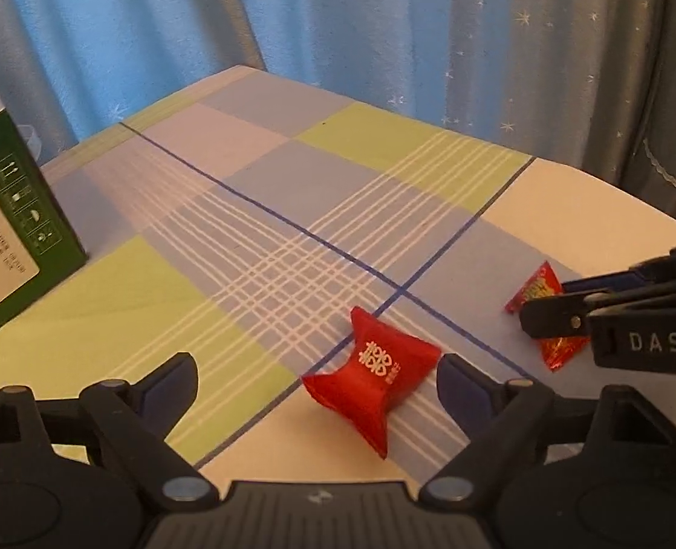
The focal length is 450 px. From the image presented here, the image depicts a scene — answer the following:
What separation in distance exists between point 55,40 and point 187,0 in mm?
180

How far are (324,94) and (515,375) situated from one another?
1.100 feet

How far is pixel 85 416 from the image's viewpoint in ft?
0.265

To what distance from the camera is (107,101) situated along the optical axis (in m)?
0.546

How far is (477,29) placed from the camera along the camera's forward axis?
29.14 inches

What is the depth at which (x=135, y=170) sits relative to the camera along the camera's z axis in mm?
372

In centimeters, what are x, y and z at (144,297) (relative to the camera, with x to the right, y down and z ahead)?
(-11.9, 1.5, 26.2)

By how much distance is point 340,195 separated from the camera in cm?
30.7

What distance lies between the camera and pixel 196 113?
439 millimetres

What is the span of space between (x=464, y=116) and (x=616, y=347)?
0.857 metres

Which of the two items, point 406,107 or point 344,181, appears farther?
point 406,107

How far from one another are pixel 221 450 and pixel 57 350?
131 mm

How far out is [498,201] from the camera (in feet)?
0.933

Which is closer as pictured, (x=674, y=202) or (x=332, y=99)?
(x=332, y=99)

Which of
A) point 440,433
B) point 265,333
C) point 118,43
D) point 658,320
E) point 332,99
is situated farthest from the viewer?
point 118,43

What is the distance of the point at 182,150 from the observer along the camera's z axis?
384 mm

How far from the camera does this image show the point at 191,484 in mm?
62

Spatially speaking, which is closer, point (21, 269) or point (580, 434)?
point (580, 434)

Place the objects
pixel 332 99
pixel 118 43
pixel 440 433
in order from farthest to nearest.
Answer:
1. pixel 118 43
2. pixel 332 99
3. pixel 440 433

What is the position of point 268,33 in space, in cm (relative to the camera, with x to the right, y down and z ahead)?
(-9.8, -34.5, 57.7)

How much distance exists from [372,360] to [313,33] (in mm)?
609

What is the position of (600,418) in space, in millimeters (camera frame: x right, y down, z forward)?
(52, 29, 76)

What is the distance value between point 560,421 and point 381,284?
0.169 meters
